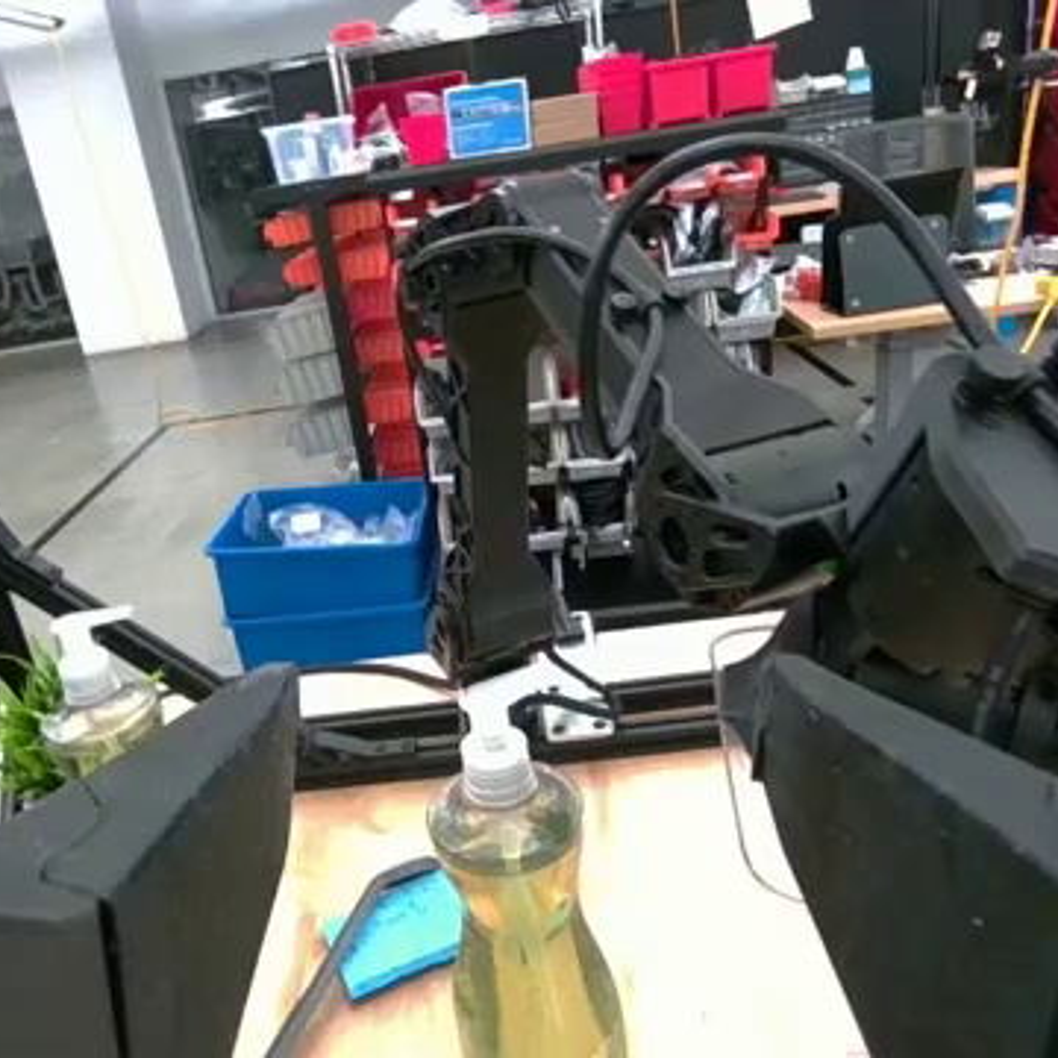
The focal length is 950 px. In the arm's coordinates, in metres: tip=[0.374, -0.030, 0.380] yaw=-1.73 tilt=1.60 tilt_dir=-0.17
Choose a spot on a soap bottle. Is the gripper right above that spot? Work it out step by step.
Soap bottle: pixel (536, 997)
Spot straight below the gripper: below the image
Error right in the image ≈ -0.007 m
Error up in the image ≈ 0.197 m
Image right, in the arm's axes = (cos(yaw), sin(yaw)) = (cos(-1.73), sin(-1.73)) = (-0.159, -0.987)
Image up, in the arm's axes = (-sin(yaw), cos(yaw)) = (0.987, -0.159)
Move = error right × image right + error up × image up = -0.007 × (-0.159, -0.987) + 0.197 × (0.987, -0.159) = (0.196, -0.024) m
Goal = tip + move = (0.374, -0.030) + (0.196, -0.024) = (0.570, -0.054) m
Length of the move = √(0.196² + (-0.024)²) = 0.197 m
Lined up (within 0.02 m)? 0.197 ≥ 0.02, so no
